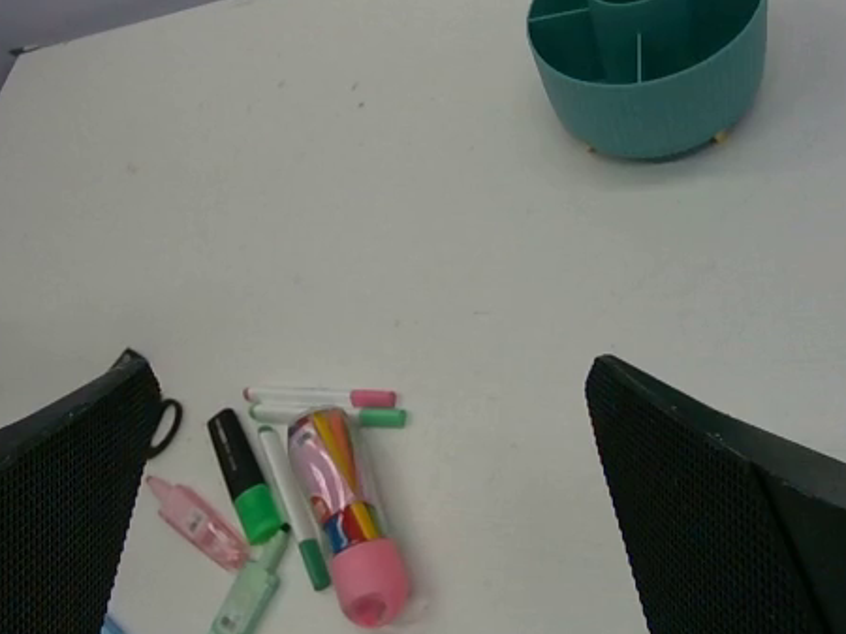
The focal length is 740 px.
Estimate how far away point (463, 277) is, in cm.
53.9
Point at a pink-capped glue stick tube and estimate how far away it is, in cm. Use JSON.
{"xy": [328, 454], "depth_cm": 46.3}
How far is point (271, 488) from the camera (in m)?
0.516
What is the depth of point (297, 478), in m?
0.475
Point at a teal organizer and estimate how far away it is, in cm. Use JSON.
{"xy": [649, 25], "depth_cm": 45.6}
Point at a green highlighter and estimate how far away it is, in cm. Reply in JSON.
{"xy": [256, 507], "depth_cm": 49.7}
